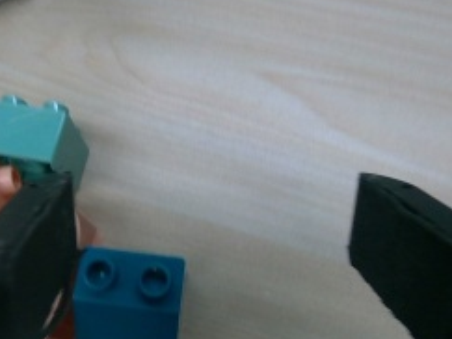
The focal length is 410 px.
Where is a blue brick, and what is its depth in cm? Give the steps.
Position in the image: (131, 282)
Opposite edges: (73, 299), (180, 312)
Size in the image = sqrt((180 - 73)^2 + (312 - 299)^2) = 108 px
Actual size: about 3.1 cm
Distance from the camera = focal length * actual size / size in the image = 410 * 3.1 / 108 = 11.8 cm
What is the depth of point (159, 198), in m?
0.158
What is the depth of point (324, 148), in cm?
16.2
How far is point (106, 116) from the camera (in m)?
0.171
